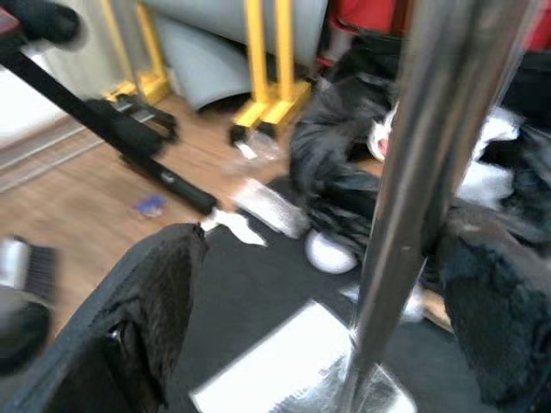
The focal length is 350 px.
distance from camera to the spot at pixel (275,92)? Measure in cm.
116 cm
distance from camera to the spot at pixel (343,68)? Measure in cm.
85 cm
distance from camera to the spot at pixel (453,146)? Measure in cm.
7 cm
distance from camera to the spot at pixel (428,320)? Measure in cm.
64 cm
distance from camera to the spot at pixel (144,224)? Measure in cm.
88 cm
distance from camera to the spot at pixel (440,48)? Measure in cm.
7 cm
